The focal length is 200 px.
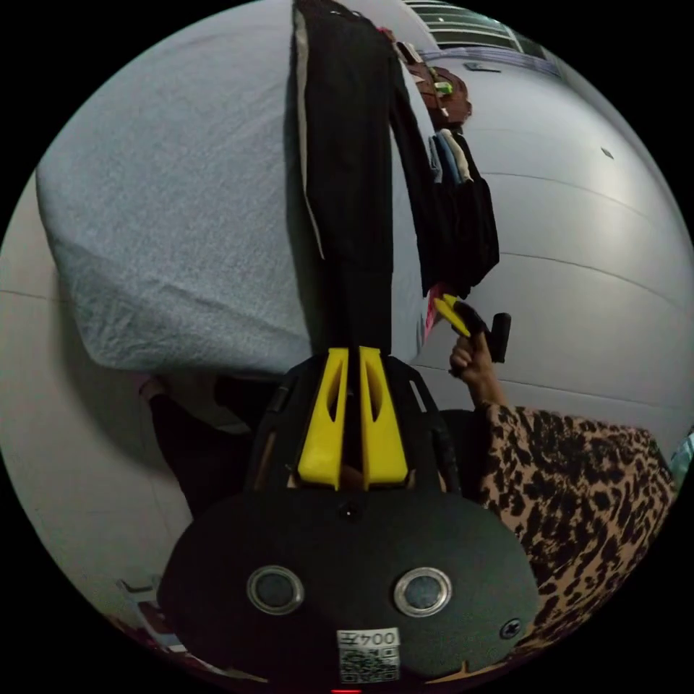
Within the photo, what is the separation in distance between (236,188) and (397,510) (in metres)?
0.24

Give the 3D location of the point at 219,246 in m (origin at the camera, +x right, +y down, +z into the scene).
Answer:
(-0.112, -0.092, 0.137)

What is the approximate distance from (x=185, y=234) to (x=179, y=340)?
0.280ft

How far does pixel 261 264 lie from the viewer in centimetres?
17.7

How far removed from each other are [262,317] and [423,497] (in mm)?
196

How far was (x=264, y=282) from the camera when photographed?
0.18m

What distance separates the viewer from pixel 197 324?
0.457 ft

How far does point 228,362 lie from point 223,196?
15.3cm

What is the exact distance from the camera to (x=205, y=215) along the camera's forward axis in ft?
0.39

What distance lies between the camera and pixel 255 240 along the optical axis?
164 mm

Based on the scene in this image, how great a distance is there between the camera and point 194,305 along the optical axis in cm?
13.3

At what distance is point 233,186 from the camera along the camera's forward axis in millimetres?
127

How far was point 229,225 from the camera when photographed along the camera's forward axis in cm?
13.9

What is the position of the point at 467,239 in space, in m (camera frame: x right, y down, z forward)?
(0.420, -0.415, 0.596)

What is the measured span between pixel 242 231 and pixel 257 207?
0.03 meters

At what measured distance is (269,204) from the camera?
163mm

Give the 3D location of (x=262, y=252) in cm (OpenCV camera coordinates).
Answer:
(-8.7, -10.0, 17.4)
